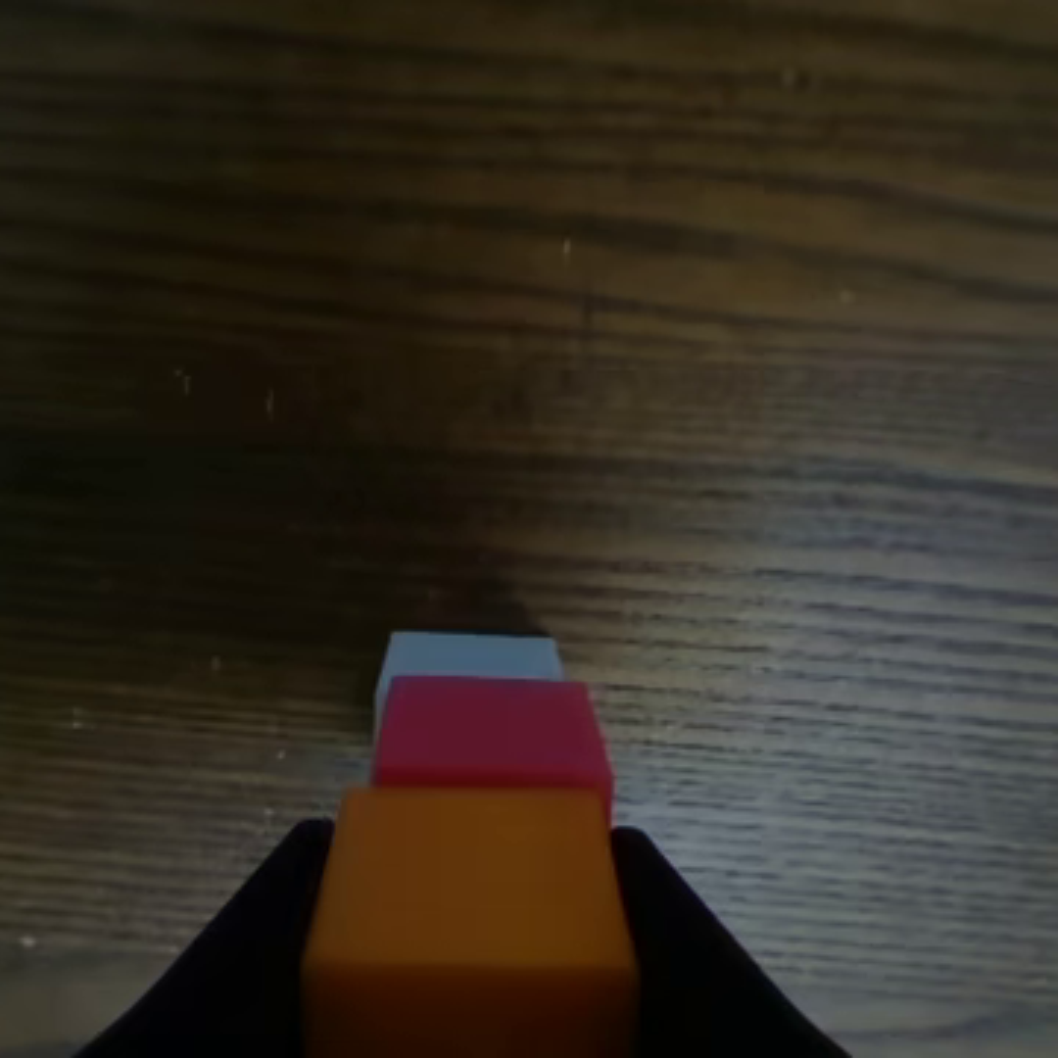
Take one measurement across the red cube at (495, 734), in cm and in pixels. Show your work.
Real size ≈ 2.5 cm
Edges: (379, 726), (602, 743)
Size in pixels = √((602 − 379)² + (743 − 726)²) = 224 px
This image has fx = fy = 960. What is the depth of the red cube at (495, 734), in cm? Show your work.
Distance from the camera = focal length × real size ÷ size in pixels = 960 × 2.5 ÷ 224 = 10.7 cm
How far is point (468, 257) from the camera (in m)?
0.141
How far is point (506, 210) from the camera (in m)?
0.140
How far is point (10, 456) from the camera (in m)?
0.148
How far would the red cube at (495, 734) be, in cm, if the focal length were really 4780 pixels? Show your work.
Distance from the camera = focal length × real size ÷ size in pixels = 4780 × 2.5 ÷ 224 = 53.3 cm
